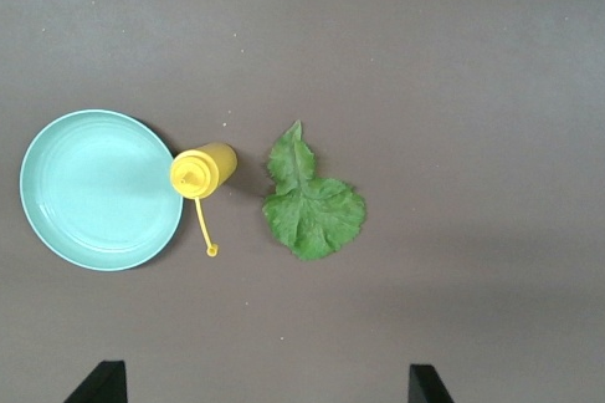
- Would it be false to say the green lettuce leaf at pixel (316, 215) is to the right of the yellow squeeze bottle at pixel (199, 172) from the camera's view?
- no
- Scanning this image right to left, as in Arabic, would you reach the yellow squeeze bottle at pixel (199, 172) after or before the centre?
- after
